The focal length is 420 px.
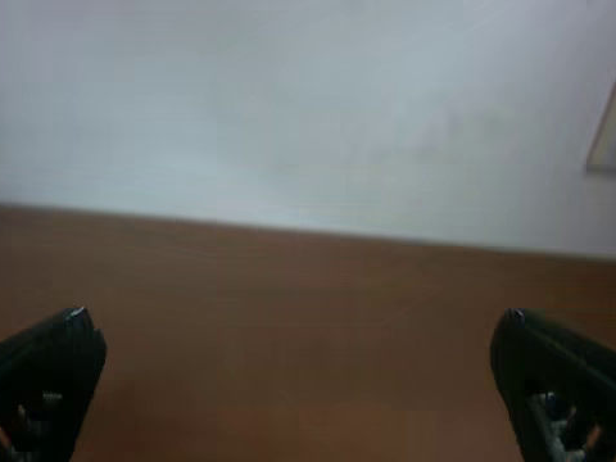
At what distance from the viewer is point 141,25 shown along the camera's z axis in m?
0.550

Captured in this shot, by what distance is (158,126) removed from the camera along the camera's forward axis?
607 millimetres

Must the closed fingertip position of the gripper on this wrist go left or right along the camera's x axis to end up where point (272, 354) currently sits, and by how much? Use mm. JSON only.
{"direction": "left", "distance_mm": 33}

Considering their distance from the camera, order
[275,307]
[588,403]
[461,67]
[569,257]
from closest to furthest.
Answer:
[588,403], [275,307], [461,67], [569,257]

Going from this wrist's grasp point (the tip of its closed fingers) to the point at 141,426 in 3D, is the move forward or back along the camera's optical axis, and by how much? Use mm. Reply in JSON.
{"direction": "forward", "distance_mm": 239}

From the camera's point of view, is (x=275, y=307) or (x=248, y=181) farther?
(x=248, y=181)

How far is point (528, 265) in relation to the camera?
61.4cm

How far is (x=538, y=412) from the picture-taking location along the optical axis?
8.5 cm

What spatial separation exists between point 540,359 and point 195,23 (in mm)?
585

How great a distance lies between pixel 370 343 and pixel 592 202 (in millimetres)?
407

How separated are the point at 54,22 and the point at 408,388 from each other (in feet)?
2.111

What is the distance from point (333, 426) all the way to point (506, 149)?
44.0 cm

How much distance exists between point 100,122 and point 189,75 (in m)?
0.160

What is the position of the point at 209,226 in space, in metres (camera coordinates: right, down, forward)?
(-0.159, -0.007, 0.670)

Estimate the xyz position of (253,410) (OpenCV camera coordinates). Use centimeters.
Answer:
(-4.7, 15.4, 35.6)

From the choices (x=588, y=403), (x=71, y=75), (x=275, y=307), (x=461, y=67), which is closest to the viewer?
(x=588, y=403)

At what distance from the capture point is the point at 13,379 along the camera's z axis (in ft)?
0.219

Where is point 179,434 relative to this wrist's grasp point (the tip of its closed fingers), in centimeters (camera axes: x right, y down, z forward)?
(-10.0, 12.9, 23.5)

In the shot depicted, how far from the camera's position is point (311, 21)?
1.742 ft

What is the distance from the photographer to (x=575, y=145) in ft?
1.869

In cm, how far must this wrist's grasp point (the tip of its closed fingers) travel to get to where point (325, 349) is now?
34.7

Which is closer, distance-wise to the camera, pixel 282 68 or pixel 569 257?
pixel 282 68

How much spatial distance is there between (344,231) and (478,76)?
28.2cm

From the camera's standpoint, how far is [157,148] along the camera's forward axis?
0.622m

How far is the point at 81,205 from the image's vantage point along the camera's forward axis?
0.676 m

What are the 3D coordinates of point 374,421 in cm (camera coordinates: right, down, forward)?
(5.6, 16.1, 35.4)

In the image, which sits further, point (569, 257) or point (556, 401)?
point (569, 257)
